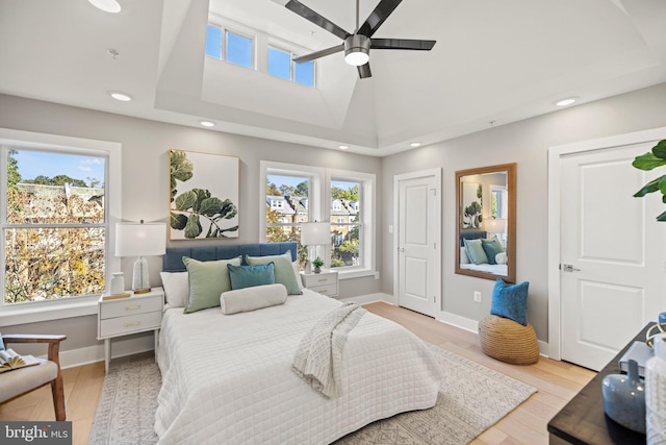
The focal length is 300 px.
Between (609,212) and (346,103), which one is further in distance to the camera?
(346,103)

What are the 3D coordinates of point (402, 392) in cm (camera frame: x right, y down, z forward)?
(48, 117, 207)

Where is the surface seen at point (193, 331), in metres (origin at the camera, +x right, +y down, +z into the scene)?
(-0.99, 0.77, 2.13)

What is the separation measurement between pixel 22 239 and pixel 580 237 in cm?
516

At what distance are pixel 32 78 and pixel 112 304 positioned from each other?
74.7 inches

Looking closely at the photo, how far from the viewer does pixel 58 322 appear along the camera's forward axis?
2738 mm

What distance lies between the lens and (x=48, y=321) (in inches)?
106

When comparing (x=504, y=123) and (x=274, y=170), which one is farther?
(x=274, y=170)

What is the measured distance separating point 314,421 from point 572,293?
2.71m

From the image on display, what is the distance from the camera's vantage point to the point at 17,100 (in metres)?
2.61

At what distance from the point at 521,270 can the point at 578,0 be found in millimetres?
2378

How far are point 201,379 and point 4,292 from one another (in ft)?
8.33

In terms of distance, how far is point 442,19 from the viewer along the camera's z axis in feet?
8.58

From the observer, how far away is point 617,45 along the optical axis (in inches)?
88.0

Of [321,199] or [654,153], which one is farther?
[321,199]

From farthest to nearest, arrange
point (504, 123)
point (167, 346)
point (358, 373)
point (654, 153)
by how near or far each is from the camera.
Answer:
point (504, 123) > point (167, 346) > point (358, 373) > point (654, 153)

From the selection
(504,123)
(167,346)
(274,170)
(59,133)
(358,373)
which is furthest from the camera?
(274,170)

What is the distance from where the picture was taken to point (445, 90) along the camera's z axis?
10.6 ft

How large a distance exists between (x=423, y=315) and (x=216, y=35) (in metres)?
4.26

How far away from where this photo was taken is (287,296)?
3.04 meters

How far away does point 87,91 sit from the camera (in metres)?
2.54

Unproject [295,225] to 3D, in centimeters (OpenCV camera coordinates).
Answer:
(-53, 4, 418)

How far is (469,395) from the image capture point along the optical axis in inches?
92.1
